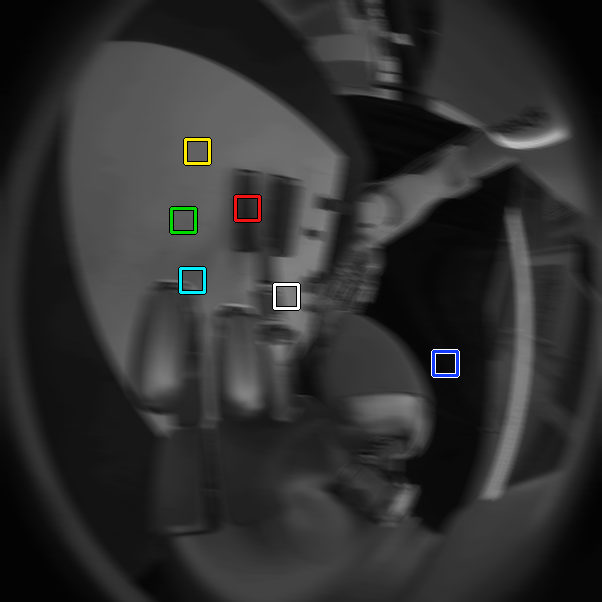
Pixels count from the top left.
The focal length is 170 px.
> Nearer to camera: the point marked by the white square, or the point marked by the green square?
the point marked by the green square
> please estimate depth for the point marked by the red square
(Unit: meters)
0.129 m
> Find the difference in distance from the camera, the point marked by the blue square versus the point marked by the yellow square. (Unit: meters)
0.661 m
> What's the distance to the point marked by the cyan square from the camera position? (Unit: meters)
0.118 m
